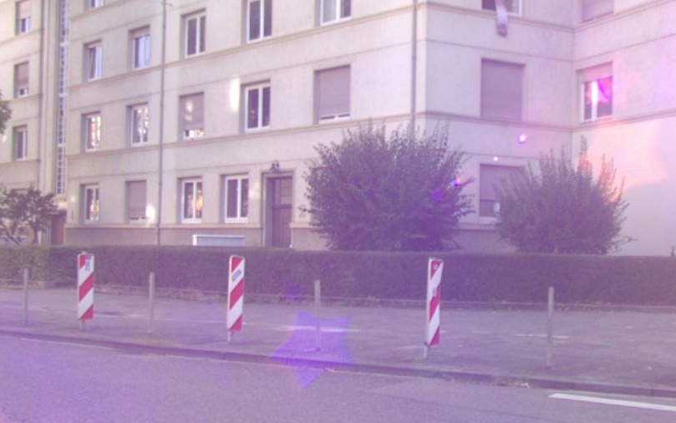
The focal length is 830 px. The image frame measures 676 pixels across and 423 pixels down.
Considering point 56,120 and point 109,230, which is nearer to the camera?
point 109,230

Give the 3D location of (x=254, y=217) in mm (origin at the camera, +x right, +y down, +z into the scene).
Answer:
(-2787, 210, 28114)

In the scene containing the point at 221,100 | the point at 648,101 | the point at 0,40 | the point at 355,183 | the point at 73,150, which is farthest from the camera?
the point at 0,40

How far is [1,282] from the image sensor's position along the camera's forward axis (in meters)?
24.7

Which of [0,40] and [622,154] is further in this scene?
[0,40]

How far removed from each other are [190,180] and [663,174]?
54.8ft

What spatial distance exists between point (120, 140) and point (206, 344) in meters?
24.0

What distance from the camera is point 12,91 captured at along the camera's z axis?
41775 millimetres

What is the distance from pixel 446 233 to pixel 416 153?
1.95 meters

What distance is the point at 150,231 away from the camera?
32477 mm

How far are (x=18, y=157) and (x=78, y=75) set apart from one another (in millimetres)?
7090

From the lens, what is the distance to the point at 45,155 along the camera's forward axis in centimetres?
3942

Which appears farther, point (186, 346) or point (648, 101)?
point (648, 101)

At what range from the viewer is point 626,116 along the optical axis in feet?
75.9

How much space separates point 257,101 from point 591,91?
12.4m

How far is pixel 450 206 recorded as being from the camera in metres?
18.8

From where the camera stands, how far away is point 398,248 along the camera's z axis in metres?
18.1

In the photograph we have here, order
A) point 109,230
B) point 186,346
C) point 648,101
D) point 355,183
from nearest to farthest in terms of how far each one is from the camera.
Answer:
point 186,346
point 355,183
point 648,101
point 109,230

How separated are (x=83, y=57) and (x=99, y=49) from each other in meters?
1.15

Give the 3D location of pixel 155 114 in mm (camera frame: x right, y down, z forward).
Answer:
(-7028, -3636, 32632)

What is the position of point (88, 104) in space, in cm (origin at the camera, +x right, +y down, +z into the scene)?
(-1064, -442, 3629)

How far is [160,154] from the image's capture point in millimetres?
32186

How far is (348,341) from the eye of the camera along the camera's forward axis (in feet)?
39.7
